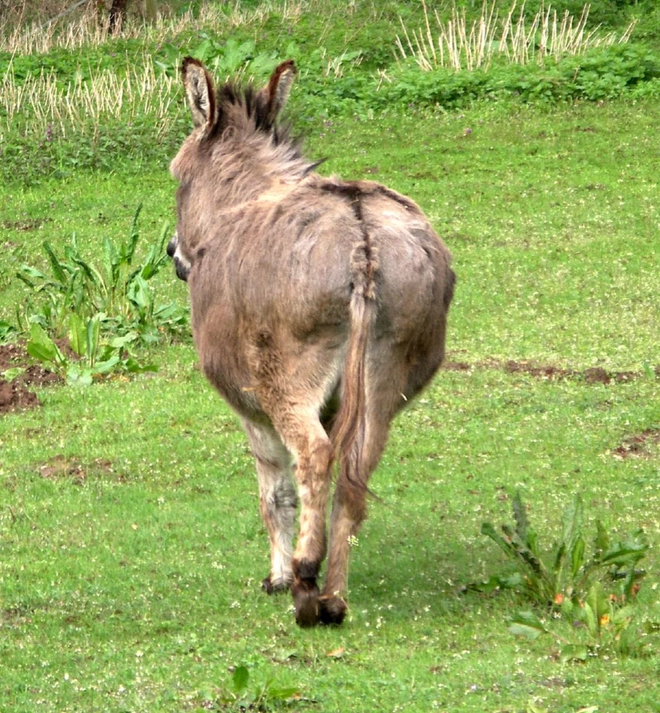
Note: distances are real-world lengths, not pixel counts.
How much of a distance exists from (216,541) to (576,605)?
4046mm

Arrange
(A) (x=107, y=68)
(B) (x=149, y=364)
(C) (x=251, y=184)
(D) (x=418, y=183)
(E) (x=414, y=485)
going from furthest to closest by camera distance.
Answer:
1. (A) (x=107, y=68)
2. (D) (x=418, y=183)
3. (B) (x=149, y=364)
4. (E) (x=414, y=485)
5. (C) (x=251, y=184)

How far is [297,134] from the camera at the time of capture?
1413cm

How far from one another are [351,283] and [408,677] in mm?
1798

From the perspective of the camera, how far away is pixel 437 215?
2983 cm

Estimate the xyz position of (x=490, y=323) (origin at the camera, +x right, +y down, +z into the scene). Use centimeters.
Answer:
(160, -33, 2327)

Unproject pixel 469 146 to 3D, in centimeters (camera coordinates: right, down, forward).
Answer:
(207, -311, 3462)

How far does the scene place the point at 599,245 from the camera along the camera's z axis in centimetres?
2711

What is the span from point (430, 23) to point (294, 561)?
37337 mm

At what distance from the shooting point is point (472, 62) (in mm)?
39781

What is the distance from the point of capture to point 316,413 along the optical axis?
10508 millimetres

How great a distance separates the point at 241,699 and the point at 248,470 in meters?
7.92

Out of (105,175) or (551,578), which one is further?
(105,175)

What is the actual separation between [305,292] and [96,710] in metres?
2.23

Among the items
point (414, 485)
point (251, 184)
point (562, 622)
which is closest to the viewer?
point (562, 622)

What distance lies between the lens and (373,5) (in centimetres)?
5037

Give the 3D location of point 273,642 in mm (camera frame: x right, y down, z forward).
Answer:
(-253, 1272, 10391)

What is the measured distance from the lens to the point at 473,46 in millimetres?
41344

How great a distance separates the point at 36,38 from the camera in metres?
48.7

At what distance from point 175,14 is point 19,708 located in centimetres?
5188

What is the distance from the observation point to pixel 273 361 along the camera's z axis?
10641 mm
